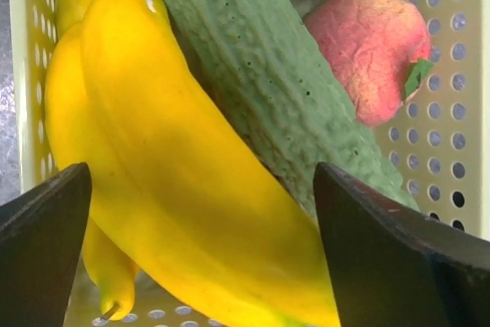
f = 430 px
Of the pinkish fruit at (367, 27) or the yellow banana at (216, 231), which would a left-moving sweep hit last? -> The yellow banana
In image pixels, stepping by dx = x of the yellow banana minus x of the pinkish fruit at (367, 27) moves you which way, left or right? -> Left
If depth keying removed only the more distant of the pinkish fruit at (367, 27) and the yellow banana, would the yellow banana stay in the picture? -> Yes
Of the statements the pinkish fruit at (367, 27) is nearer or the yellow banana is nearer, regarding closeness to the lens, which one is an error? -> The pinkish fruit is nearer
